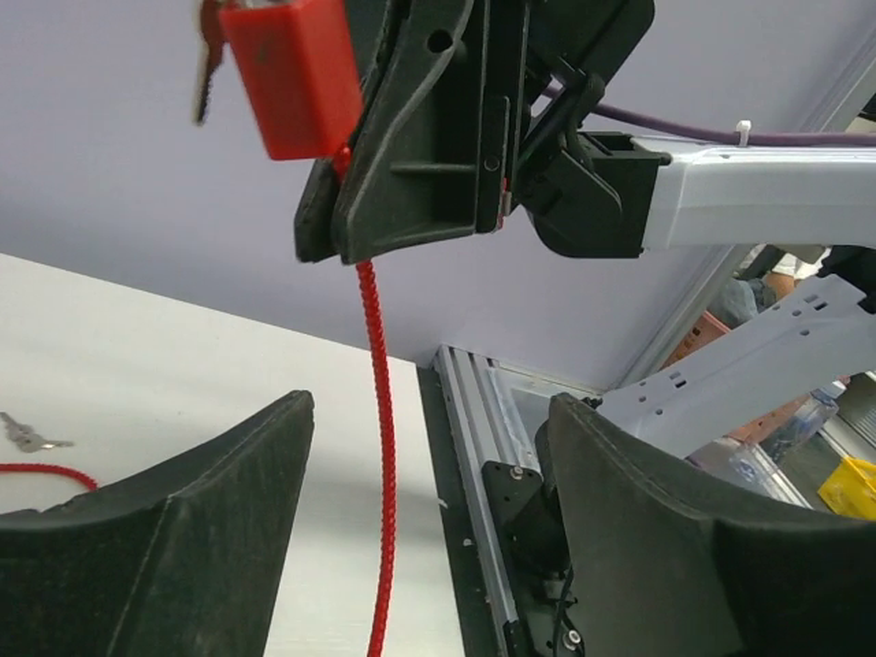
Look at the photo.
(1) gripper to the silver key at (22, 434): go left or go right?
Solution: Pretty sure it's left.
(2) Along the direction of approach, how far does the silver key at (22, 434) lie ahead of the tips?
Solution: 4.2 in.
